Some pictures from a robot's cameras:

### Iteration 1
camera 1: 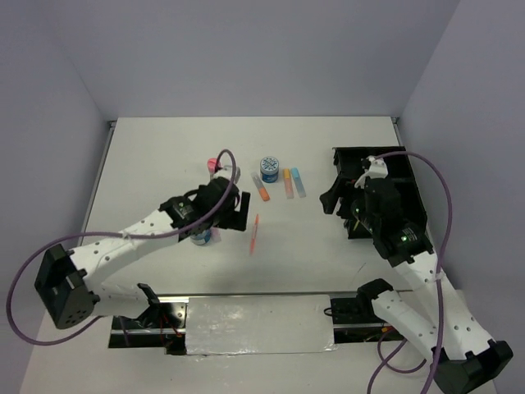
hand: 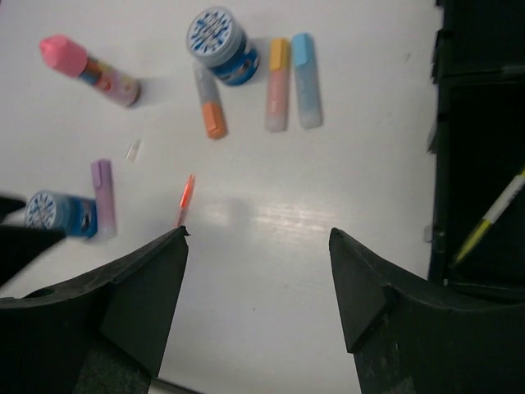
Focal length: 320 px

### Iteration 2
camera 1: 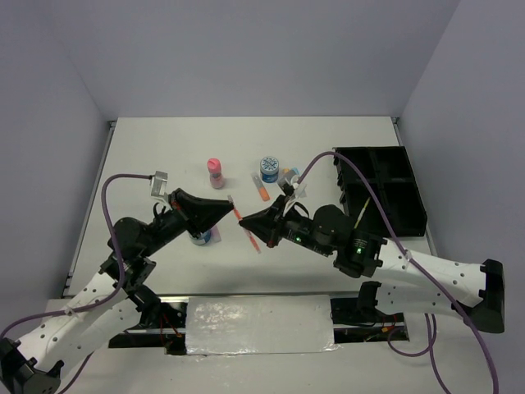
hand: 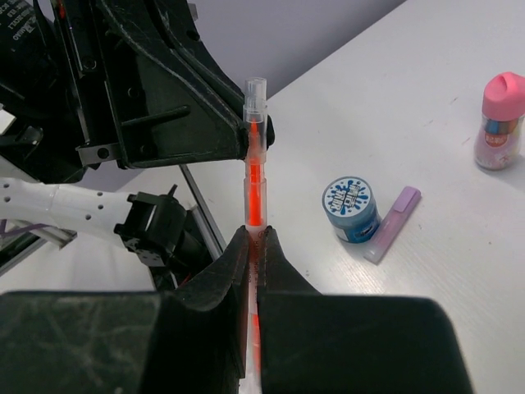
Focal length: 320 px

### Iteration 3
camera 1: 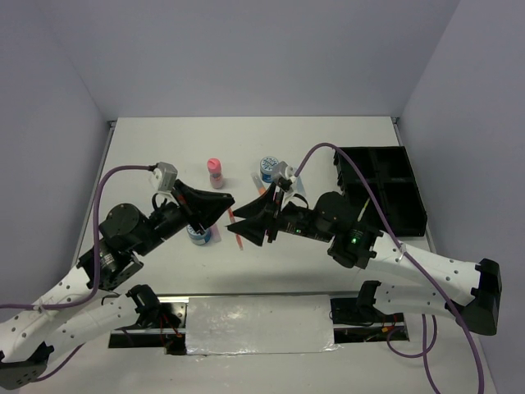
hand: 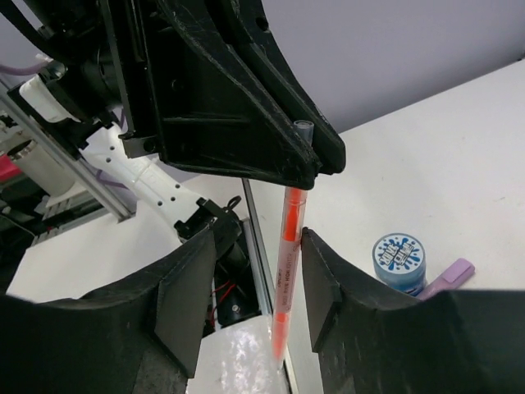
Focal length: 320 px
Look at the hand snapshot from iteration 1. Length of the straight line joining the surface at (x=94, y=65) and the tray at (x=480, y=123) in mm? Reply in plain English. The distance from the surface at (x=94, y=65) to the tray at (x=480, y=123) is 448 millimetres.
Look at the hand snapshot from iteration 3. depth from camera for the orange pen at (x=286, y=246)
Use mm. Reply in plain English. The image puts the orange pen at (x=286, y=246) at a depth of 147 millimetres.
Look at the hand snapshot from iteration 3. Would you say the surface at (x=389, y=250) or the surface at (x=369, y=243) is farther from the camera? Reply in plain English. Of the surface at (x=389, y=250) and the surface at (x=369, y=243), the one farther from the camera is the surface at (x=369, y=243).
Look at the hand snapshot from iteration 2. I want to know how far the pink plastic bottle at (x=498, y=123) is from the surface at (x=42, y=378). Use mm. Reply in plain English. The distance from the pink plastic bottle at (x=498, y=123) to the surface at (x=42, y=378) is 441 millimetres.
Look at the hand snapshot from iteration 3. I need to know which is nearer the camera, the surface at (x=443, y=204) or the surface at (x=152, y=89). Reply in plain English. In the comparison between the surface at (x=443, y=204) and the surface at (x=152, y=89), the closer to the camera is the surface at (x=152, y=89).
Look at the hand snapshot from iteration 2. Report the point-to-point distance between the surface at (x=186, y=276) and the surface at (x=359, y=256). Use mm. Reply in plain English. The segment joining the surface at (x=186, y=276) and the surface at (x=359, y=256) has a length of 264 millimetres.
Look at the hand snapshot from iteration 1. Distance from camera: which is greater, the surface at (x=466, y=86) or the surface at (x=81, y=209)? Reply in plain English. Depth comparison of the surface at (x=466, y=86) and the surface at (x=81, y=209): the farther is the surface at (x=81, y=209).
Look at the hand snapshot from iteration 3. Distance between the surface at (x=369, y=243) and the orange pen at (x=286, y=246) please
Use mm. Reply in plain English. The real-world distance between the surface at (x=369, y=243) and the orange pen at (x=286, y=246) is approximately 396 millimetres.
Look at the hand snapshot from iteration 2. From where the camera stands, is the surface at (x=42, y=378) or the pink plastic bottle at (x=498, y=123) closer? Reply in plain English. The surface at (x=42, y=378) and the pink plastic bottle at (x=498, y=123) differ in depth, and the closer of them is the surface at (x=42, y=378).
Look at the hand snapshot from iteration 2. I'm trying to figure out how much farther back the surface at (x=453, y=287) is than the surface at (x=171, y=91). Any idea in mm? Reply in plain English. The difference in camera distance, the surface at (x=453, y=287) minus the surface at (x=171, y=91), is 213 millimetres.
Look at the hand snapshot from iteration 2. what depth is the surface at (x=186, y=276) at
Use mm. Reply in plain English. The surface at (x=186, y=276) lies at roughly 502 millimetres from the camera.
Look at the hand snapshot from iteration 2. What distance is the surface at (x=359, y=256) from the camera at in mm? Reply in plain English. The distance between the lens and the surface at (x=359, y=256) is 427 millimetres.
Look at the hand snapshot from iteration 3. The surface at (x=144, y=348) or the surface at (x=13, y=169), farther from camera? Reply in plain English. In terms of distance to the camera, between the surface at (x=144, y=348) and the surface at (x=13, y=169) the larger belongs to the surface at (x=13, y=169).
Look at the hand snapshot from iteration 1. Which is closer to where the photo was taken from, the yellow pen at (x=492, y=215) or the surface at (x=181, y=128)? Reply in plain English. In the depth comparison of the yellow pen at (x=492, y=215) and the surface at (x=181, y=128), the closer one is the yellow pen at (x=492, y=215).
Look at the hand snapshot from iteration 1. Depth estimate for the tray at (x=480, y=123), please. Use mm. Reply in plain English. Relative to the camera, the tray at (x=480, y=123) sits at a depth of 305 millimetres.
